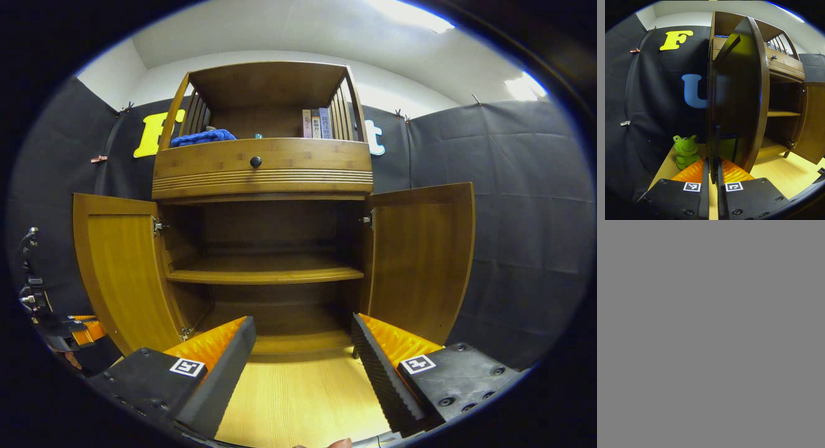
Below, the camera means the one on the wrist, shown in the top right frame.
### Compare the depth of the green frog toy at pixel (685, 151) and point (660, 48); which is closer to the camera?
green frog toy at pixel (685, 151)

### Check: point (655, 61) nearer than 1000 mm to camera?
Yes.

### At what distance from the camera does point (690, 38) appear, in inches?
25.1

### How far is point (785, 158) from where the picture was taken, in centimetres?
51.4

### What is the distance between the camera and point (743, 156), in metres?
0.118

